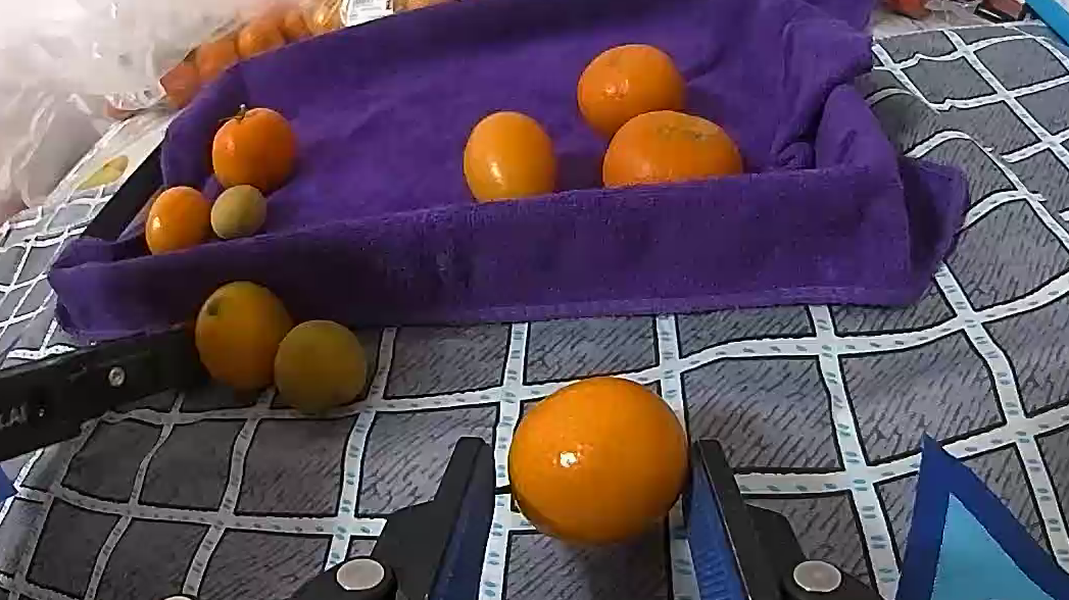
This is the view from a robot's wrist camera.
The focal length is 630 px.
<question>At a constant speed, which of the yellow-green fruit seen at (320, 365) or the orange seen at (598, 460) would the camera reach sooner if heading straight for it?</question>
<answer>the orange</answer>
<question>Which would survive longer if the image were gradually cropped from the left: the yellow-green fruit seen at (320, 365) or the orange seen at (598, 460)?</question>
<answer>the orange</answer>
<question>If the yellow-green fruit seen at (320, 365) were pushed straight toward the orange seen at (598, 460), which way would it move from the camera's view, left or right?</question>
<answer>right</answer>
